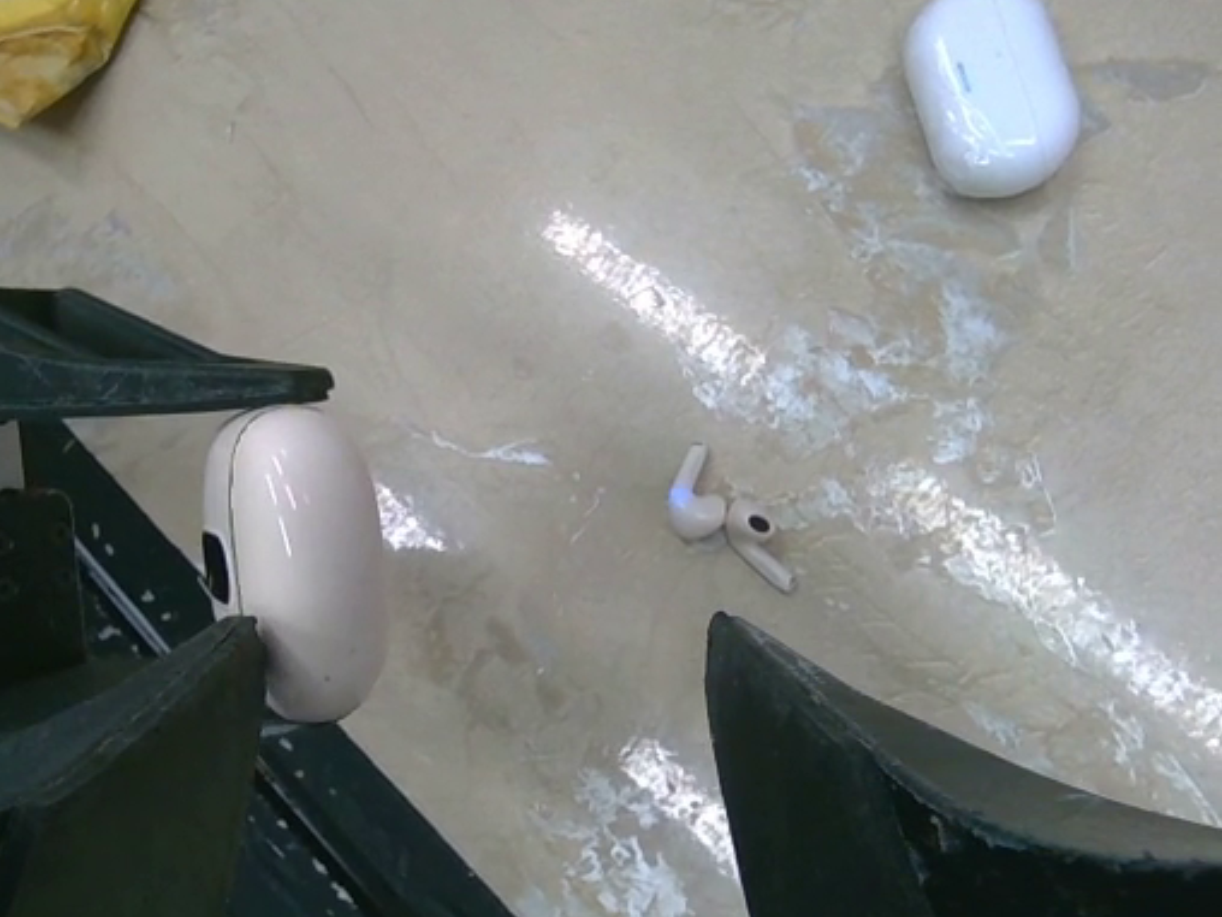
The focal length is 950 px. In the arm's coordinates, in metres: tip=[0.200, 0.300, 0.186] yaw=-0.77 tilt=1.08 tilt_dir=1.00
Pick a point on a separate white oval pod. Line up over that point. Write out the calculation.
Separate white oval pod: at (989, 80)
Where the gripper would land: (679, 661)
Error right in the image ≈ 0.101 m
Error up in the image ≈ 0.165 m
Image right, in the arm's axes = (cos(yaw), sin(yaw)) = (cos(-0.77), sin(-0.77)) = (0.718, -0.696)
Image up, in the arm's axes = (-sin(yaw), cos(yaw)) = (0.696, 0.718)
Move = error right * image right + error up * image up = 0.101 * (0.718, -0.696) + 0.165 * (0.696, 0.718) = (0.187, 0.048) m
Goal = tip + move = (0.200, 0.300) + (0.187, 0.048) = (0.387, 0.348) m
Distance to move = sqrt(0.187^2 + 0.048^2) = 0.193 m
Lined up before the move (within 0.02 m)? 0.193 >= 0.02, so no
